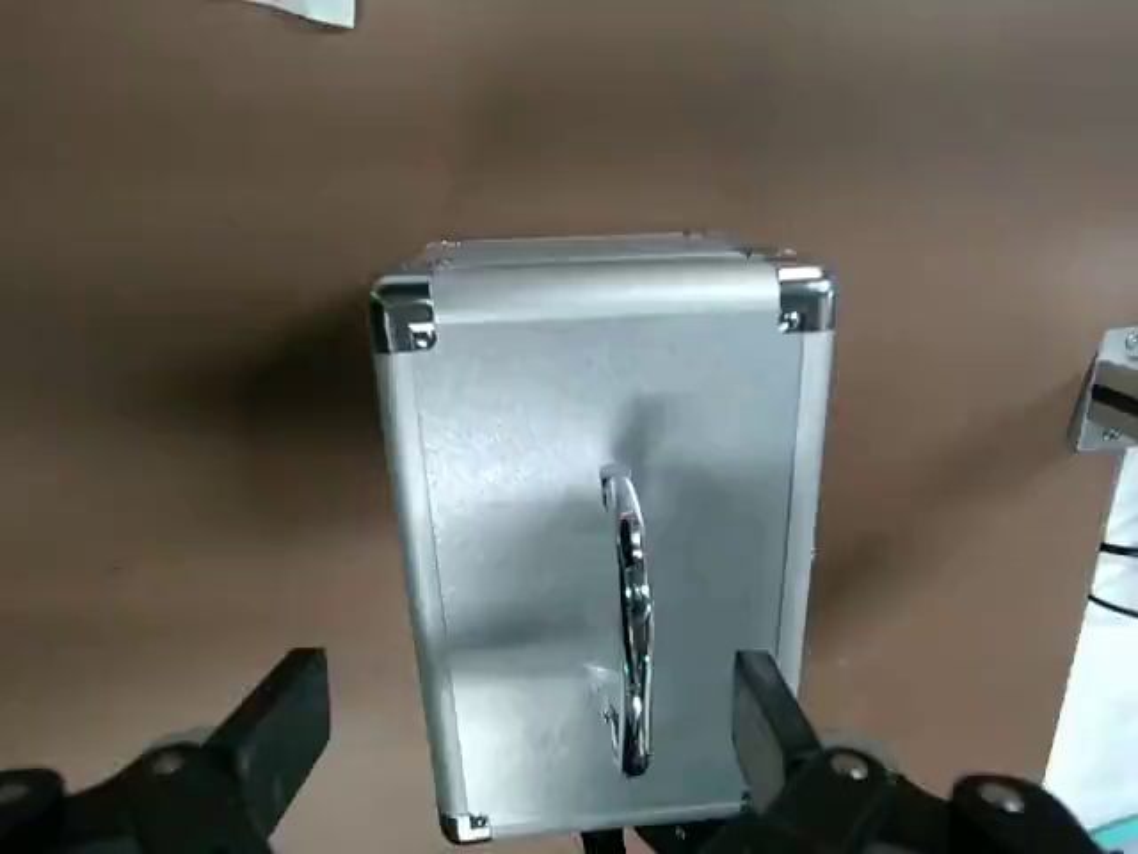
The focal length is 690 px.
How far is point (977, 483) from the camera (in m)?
0.437
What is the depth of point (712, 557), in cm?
25.5
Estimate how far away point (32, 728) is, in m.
0.446
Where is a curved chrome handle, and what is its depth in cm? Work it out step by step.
Position in the image: (633, 719)
Endpoints: (623, 468), (637, 775)
Size in pixels = √((637 − 623)² + (775 − 468)²) = 307 px
True size ≈ 10.9 cm
Distance = focal length × true size / size in pixels = 690 × 10.9 / 307 = 24.5 cm
